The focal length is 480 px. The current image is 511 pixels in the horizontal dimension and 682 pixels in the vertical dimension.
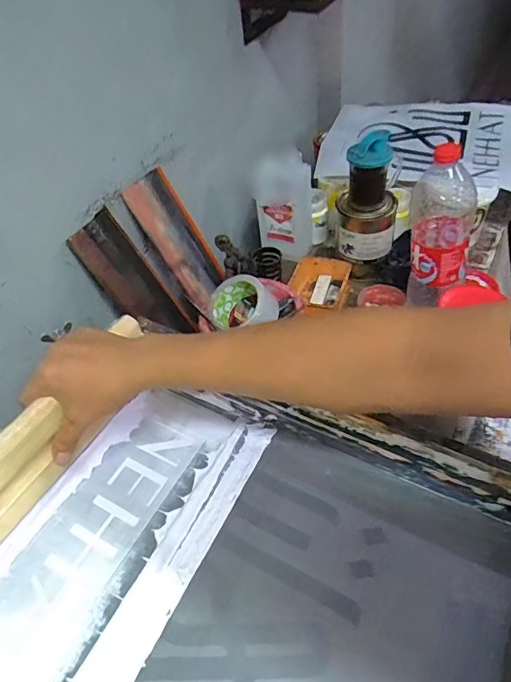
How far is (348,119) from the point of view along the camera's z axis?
1087 mm

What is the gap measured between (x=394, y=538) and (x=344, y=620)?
8.6 centimetres

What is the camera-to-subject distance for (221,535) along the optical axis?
460 mm

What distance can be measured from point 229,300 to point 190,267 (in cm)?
11.4

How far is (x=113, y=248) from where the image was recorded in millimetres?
706

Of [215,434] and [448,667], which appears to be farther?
[215,434]

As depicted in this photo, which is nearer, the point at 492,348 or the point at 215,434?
the point at 492,348

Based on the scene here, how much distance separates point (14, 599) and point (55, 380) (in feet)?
0.677

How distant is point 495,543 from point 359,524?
0.123m

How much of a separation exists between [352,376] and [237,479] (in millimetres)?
220

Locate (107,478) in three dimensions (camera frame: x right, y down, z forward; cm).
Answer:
(-15.8, 14.8, 51.3)

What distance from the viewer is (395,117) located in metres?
1.024

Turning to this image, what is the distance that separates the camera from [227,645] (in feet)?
1.323

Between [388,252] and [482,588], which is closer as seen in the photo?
[482,588]

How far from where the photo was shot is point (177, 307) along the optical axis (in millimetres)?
795

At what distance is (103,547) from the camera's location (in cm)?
46.4

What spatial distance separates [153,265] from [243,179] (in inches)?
18.96

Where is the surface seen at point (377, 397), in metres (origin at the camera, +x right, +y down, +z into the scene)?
(0.086, 0.040, 0.339)

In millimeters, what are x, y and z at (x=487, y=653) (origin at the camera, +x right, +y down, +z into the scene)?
(185, 249, 382)

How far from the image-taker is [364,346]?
33.0cm

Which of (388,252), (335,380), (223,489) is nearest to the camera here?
(335,380)

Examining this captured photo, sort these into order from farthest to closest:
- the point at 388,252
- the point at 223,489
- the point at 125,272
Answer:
the point at 388,252
the point at 125,272
the point at 223,489

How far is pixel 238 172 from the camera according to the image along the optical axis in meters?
1.152
